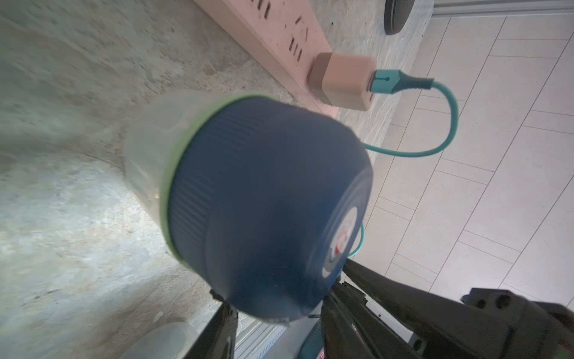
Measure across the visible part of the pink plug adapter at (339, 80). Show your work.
Actual size ≈ 4.8 cm
Edges: (308, 77), (370, 83)
Apparent size = √((370 − 308)² + (83 − 77)²) = 62 px
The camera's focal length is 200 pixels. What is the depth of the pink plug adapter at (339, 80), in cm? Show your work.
Distance = focal length × actual size ÷ apparent size = 200 × 4.8 ÷ 62 = 15.5 cm
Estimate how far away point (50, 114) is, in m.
0.083
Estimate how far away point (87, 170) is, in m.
0.099
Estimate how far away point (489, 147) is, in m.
0.566
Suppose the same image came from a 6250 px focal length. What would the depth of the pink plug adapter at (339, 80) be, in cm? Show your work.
Distance = focal length × actual size ÷ apparent size = 6250 × 4.8 ÷ 62 = 483.9 cm
